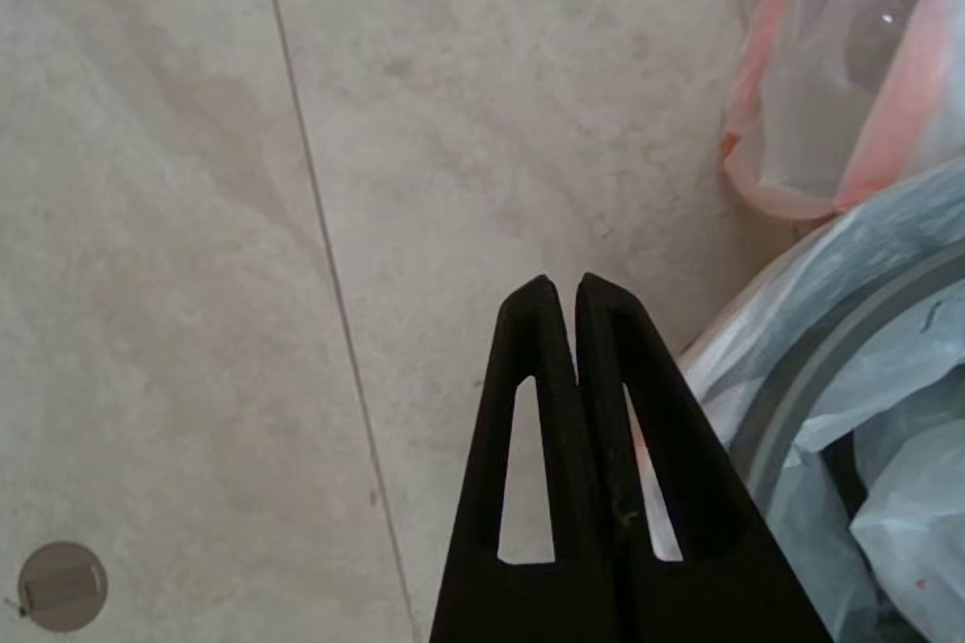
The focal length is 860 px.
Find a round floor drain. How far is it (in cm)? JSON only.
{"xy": [62, 586], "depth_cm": 57.9}
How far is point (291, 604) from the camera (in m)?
0.57
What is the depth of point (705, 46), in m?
0.57
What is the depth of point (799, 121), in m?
0.52
